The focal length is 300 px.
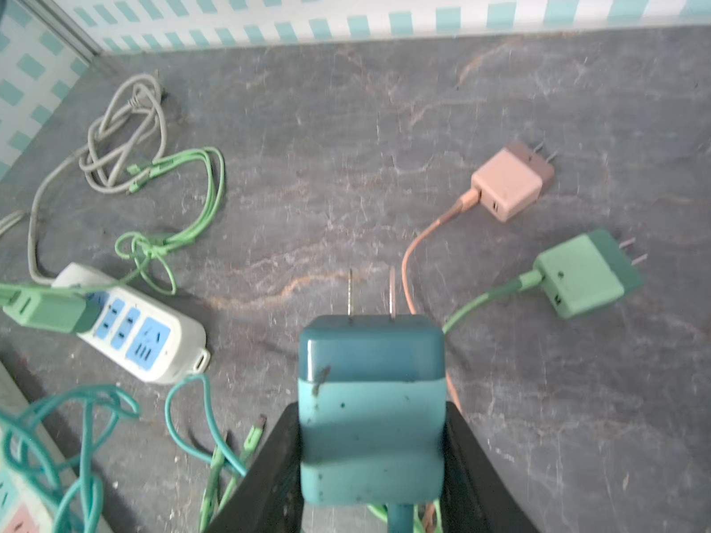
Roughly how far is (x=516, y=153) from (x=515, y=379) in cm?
15.3

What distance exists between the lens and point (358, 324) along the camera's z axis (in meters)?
0.087

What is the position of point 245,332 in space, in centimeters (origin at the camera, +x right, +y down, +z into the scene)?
(-9.5, 5.3, 27.1)

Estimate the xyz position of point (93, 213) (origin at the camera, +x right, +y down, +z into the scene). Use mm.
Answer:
(-335, -64, 404)

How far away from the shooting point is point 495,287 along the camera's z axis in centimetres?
21.6

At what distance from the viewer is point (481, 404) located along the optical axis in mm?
195

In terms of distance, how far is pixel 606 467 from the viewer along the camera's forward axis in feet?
0.542

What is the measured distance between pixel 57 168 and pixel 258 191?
0.333 metres

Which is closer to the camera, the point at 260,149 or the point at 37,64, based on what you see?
the point at 260,149

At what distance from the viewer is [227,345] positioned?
0.892 ft

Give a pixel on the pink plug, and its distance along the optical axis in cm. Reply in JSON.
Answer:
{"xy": [510, 185], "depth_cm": 21.2}

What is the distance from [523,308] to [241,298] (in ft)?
0.782

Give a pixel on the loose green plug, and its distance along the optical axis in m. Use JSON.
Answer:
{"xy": [586, 276], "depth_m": 0.177}

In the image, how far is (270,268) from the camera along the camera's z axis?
28.6 centimetres

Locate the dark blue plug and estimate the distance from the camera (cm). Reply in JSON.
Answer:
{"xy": [370, 369], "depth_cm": 8.1}

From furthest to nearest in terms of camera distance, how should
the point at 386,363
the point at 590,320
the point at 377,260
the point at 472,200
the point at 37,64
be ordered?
the point at 37,64 → the point at 377,260 → the point at 472,200 → the point at 590,320 → the point at 386,363

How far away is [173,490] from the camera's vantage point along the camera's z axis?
0.798 feet

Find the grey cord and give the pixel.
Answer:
(138, 136)

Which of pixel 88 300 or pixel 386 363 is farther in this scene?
pixel 88 300

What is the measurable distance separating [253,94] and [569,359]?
430 mm

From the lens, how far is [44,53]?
1.915 feet
